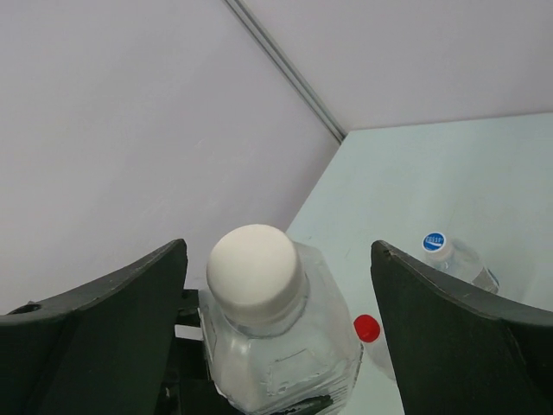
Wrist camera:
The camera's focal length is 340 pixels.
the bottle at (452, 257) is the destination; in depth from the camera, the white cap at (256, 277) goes farther
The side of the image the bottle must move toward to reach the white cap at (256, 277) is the left.
